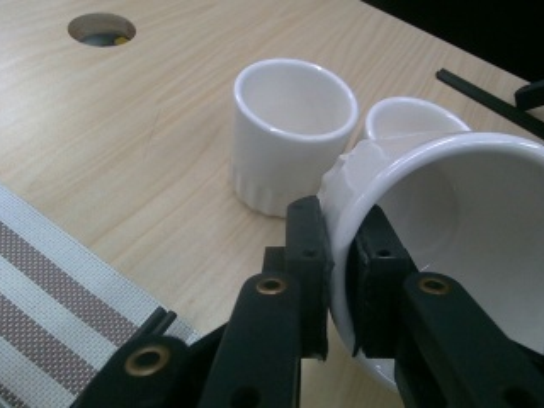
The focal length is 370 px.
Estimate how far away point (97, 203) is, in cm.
20.3
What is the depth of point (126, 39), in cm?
29.8
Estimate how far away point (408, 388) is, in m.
0.071
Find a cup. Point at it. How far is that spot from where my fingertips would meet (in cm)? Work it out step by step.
Where the fingertips would meet: at (327, 228), depth ≈ 11.4 cm
Cup: at (296, 107), depth ≈ 21.3 cm
Forward = object depth - fingertip depth = 21.3 - 11.4 = 9.9 cm
Right of the fingertips ≈ -0.9 cm
Down from the fingertips ≈ -6.3 cm
Straight-line distance = sqrt(forward^2 + right^2 + down^2) = sqrt(9.9^2 + (-0.9)^2 + (-6.3)^2) = 11.8 cm
